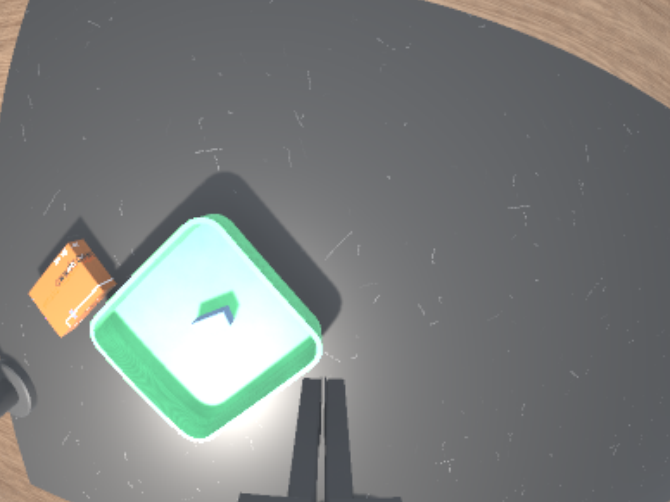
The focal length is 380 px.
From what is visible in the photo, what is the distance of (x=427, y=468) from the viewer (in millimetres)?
446

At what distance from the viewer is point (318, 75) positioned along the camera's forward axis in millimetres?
359

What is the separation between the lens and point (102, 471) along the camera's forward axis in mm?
424

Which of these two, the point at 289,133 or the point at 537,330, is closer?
the point at 289,133

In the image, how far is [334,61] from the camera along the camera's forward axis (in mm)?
358

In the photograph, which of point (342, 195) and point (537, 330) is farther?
point (537, 330)

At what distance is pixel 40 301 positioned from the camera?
1.133 feet

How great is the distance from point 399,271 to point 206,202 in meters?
0.215

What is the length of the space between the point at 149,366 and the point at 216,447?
0.136m

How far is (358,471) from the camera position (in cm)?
43.9

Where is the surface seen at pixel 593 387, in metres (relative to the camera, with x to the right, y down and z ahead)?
(0.383, 0.199, 0.446)

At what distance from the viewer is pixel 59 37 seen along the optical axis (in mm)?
326

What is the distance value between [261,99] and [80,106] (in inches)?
8.58

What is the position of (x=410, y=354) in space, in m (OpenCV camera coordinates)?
(0.086, 0.117, 0.414)

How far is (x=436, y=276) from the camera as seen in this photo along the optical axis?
0.401 metres

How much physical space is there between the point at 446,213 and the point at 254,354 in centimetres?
25.8

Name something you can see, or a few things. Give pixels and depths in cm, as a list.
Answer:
- block (213, 321): 36.6 cm
- box (71, 287): 34.6 cm
- tray (218, 361): 39.9 cm
